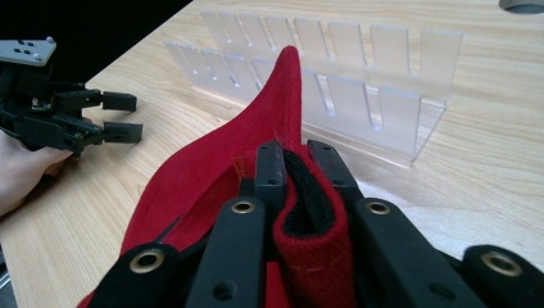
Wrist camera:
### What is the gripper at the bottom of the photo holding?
A piece of red fabric

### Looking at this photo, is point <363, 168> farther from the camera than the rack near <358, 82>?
yes

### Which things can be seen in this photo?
A red fabric item, black gripper fingers, a clear slotted rack, a second black gripper with a hand by it, and a light wooden table are in view.

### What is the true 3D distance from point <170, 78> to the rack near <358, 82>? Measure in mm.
310 mm

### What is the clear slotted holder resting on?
The light wooden table

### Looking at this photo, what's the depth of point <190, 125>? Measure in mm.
323 mm

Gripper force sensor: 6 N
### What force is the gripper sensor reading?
The gripper force sensor reads 6 N.

